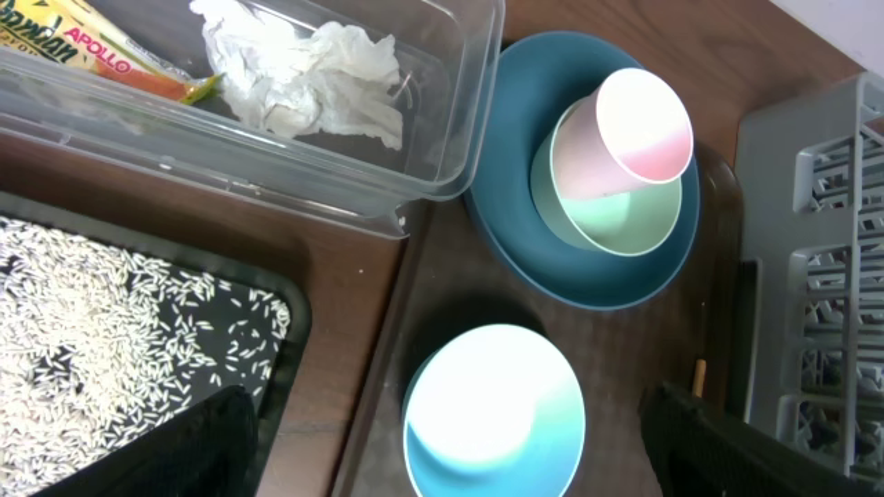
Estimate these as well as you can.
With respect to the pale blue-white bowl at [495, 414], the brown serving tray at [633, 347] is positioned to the right in the frame.
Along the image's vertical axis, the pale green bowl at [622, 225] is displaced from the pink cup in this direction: down.
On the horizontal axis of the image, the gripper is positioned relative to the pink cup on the left.
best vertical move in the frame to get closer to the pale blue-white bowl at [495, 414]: down
